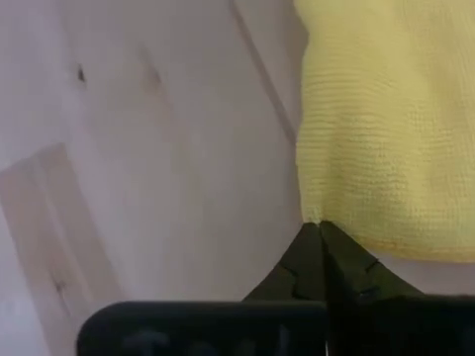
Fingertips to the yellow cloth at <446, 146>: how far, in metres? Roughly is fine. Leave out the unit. 0.05
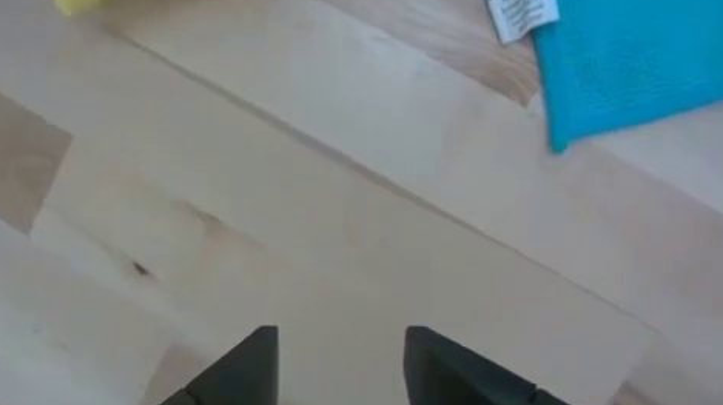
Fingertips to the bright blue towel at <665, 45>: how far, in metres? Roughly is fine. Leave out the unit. 0.15
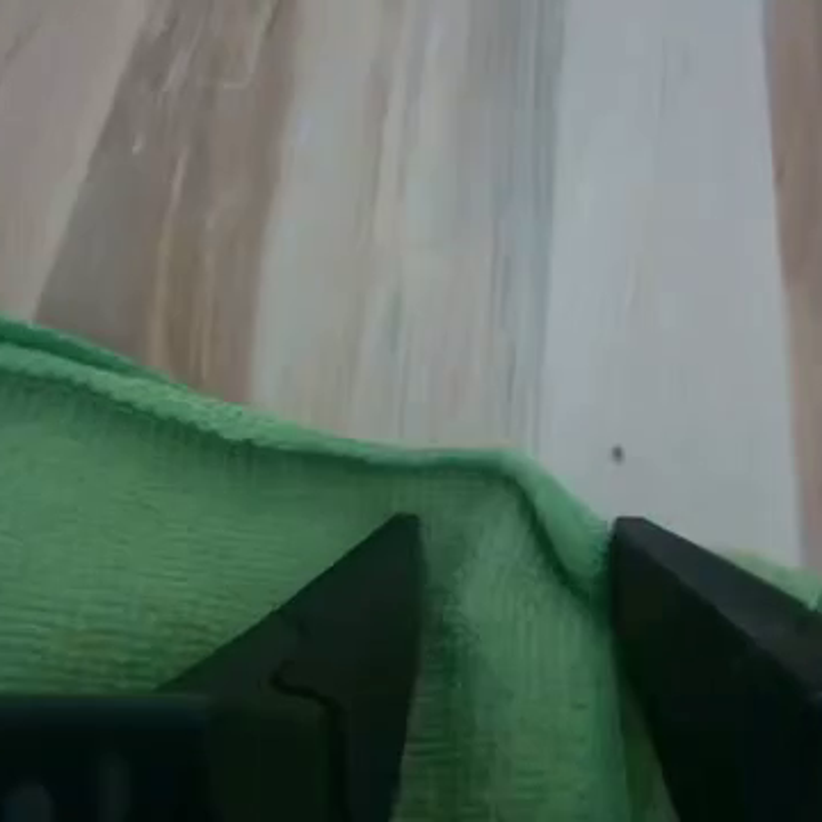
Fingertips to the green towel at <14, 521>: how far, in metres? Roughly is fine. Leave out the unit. 0.07
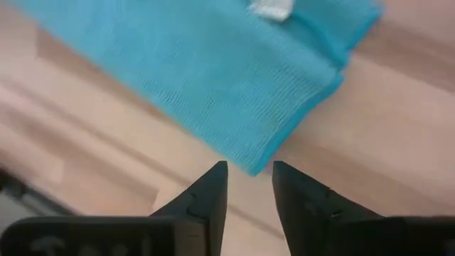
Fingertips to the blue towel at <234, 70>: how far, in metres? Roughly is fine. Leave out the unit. 0.06
